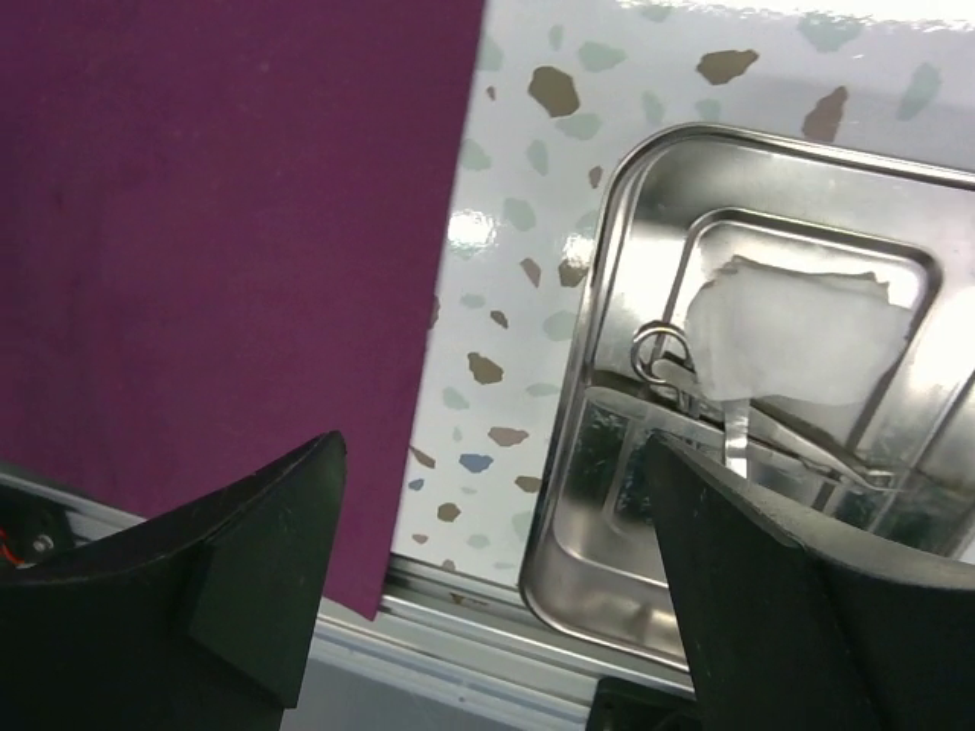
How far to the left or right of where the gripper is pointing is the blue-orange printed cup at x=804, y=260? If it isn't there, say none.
none

